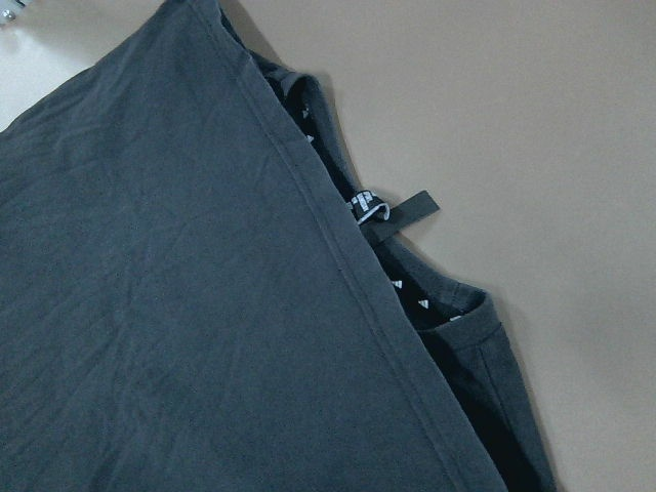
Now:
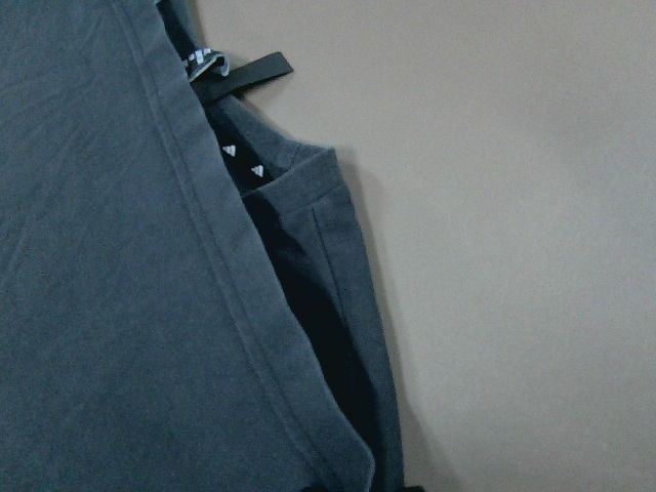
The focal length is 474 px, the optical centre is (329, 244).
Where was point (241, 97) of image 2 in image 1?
[398, 233]
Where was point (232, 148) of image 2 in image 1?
[399, 282]
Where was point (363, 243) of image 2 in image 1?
[521, 375]
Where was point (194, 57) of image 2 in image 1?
[356, 201]
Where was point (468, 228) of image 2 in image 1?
[605, 365]
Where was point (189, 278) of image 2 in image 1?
[386, 397]
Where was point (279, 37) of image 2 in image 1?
[424, 179]
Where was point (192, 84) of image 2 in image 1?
[360, 227]
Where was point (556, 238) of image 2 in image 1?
out of view
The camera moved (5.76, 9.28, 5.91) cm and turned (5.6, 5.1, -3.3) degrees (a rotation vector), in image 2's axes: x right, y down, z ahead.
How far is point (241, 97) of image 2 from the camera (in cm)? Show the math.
Match in image 1: (398, 233)
Lens distortion: small
With the camera's turn undone = (398, 233) rotated by (-5.6, -5.1, 3.3) degrees = (355, 282)
Disparity in y = 282 - 97 = 185 px
Pixels from centre = 282 - 244 = 38 px
Depth = (focal length * move down - pixels from centre * move ahead) / disparity = (474 * 9.28 - 38 * 5.91) / 185 = (4398.72 - 224.58) / 185 = 4174.14 / 185 = 22.6 cm
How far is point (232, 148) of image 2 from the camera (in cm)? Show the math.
Match in image 1: (399, 282)
Lens distortion: small
With the camera's turn undone = (399, 282) rotated by (-5.6, -5.1, 3.3) degrees = (353, 331)
Disparity in y = 331 - 148 = 183 px
Pixels from centre = 331 - 244 = 87 px
Depth = (focal length * move down - pixels from centre * move ahead) / disparity = (474 * 9.28 - 87 * 5.91) / 183 = (4398.72 - 514.17) / 183 = 3884.55 / 183 = 21.2 cm
